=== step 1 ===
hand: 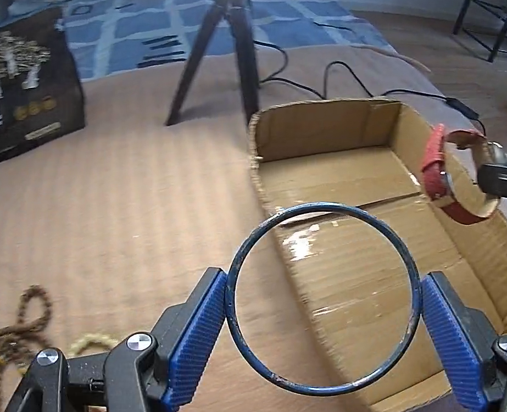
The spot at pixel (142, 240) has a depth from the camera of 0.28 meters.
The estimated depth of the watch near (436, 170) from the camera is 0.17 meters.
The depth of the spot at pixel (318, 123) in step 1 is 0.32 meters.
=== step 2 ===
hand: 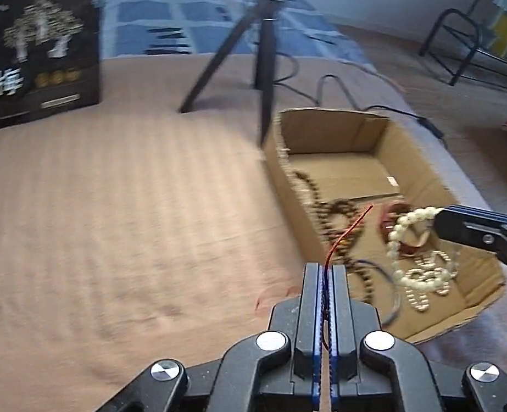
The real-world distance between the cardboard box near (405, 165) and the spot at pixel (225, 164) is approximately 0.21 meters.
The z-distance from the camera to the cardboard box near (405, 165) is 0.38 meters.
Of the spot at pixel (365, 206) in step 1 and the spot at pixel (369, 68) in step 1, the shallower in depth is the spot at pixel (365, 206) in step 1.
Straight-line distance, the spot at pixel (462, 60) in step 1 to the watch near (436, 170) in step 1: 1.54 meters.
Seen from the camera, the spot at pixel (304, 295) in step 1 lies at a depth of 0.19 meters.
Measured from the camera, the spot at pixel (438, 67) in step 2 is 1.66 meters away.
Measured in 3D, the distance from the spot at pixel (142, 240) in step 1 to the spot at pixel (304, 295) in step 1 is 0.16 meters.
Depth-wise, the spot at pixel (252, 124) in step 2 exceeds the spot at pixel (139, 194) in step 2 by 0.10 meters.
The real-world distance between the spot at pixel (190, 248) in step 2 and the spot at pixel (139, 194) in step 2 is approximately 0.08 meters.
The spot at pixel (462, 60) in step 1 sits 1.25 meters from the camera.
